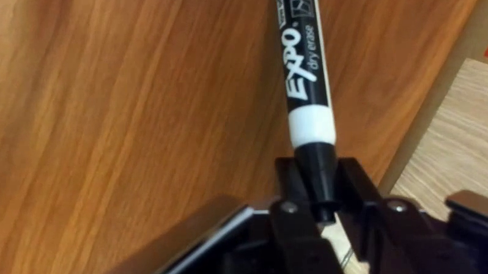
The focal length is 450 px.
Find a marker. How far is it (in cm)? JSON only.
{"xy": [310, 117], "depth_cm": 16.7}
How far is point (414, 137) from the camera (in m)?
0.261
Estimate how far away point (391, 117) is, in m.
0.253
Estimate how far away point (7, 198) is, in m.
0.221
